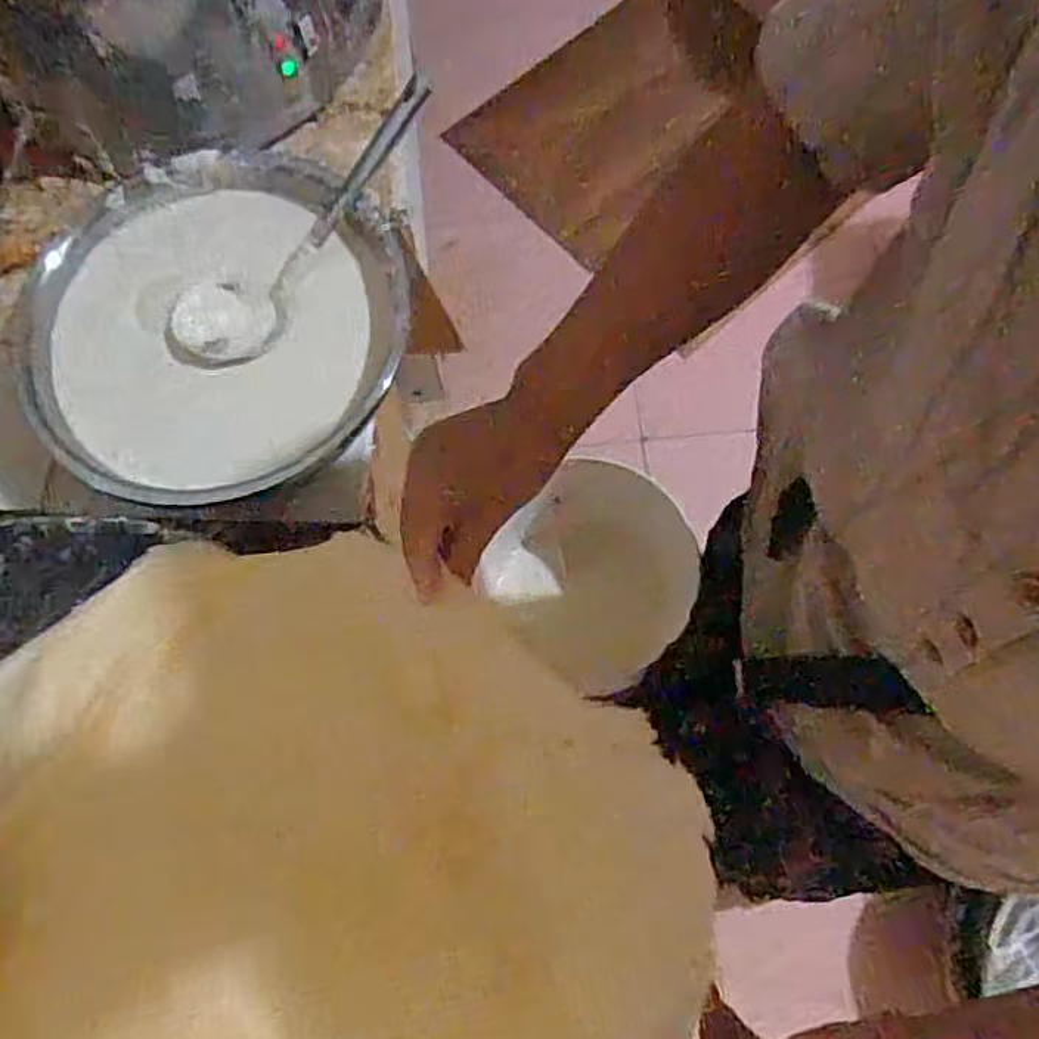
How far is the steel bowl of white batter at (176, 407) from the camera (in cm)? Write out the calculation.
Edges: (15, 327), (410, 327)
Physical size ≈ 41.1 cm
Size in pixels = 410 − 15 = 395 px
Focal length ≈ 830 px
Depth = focal length × physical size / size in pixels = 830 × 41.1 / 395 = 86.4 cm
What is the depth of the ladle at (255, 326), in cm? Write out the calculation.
Edges: (168, 341), (430, 92)
Physical size ≈ 36.4 cm
Size in pixels = √((430 − 168)² + (341 − 92)²) = 361 px
Depth = focal length × physical size / size in pixels = 830 × 36.4 / 361 = 83.7 cm
